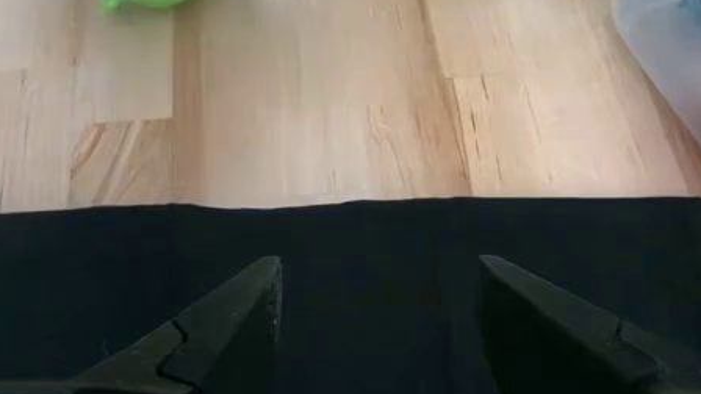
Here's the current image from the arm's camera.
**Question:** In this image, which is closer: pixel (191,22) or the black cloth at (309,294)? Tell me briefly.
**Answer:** Should be the black cloth at (309,294).

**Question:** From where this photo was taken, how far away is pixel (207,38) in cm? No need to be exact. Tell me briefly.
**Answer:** The camera is 26 cm from pixel (207,38).

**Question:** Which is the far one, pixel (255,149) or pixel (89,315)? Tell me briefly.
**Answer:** That would be pixel (255,149).

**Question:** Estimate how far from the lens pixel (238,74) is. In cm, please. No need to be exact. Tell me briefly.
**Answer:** It's roughly 26 cm from the lens.

